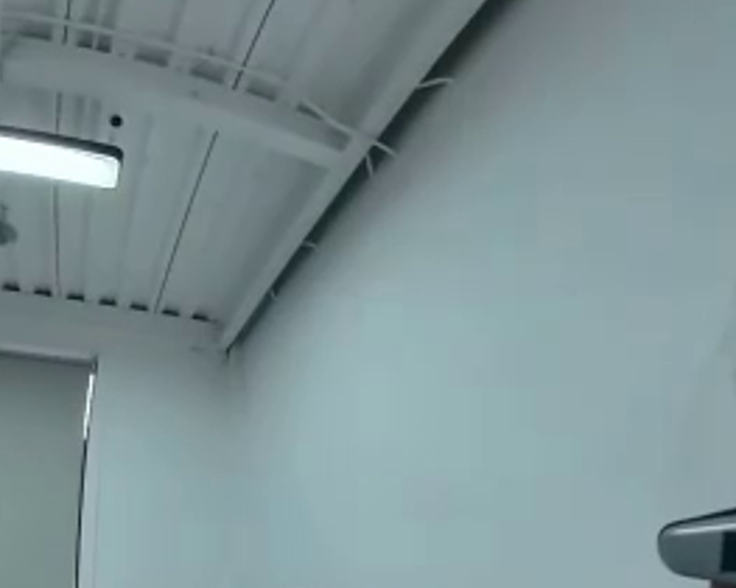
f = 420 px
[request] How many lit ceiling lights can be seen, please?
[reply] One lit light.
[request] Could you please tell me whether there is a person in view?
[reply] No, there is no person in view.
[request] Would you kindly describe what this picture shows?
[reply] The picture looks up at the corner of a room with pale walls, a white ribbed ceiling with beams, a lit rectangular light, and part of a dark, shiny object at the lower right.
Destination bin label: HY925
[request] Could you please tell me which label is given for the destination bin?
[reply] The destination bin label is HY925.
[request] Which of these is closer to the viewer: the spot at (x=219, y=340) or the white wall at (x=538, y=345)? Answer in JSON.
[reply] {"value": "white wall at (x=538, y=345)"}
